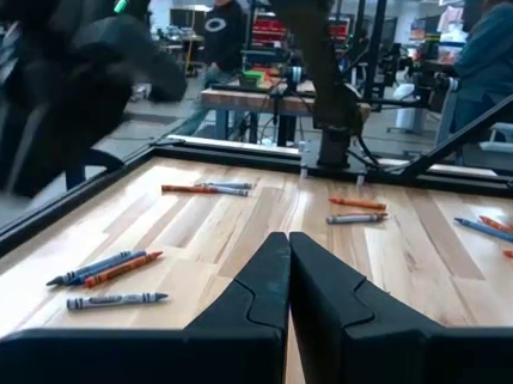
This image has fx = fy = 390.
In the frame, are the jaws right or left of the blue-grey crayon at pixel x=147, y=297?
right
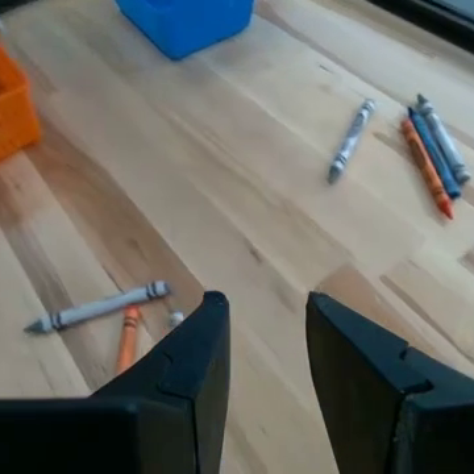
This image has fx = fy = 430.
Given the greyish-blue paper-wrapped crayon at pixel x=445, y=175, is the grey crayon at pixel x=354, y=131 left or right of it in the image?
left
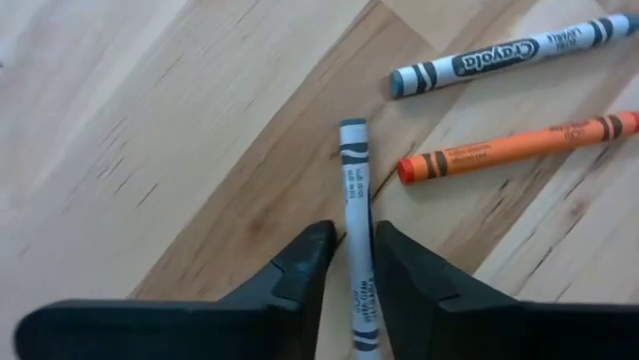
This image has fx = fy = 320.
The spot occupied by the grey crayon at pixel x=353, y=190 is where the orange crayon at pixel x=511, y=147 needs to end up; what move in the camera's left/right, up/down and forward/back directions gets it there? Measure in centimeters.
4.4 centimeters left, then 1.2 centimeters down, then 0.0 centimeters forward
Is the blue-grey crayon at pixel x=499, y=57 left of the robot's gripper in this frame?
no
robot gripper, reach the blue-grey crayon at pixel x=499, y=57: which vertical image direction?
up
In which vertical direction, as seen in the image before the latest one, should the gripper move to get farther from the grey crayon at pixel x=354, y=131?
down
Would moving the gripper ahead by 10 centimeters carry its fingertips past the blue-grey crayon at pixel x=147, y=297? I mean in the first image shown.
no
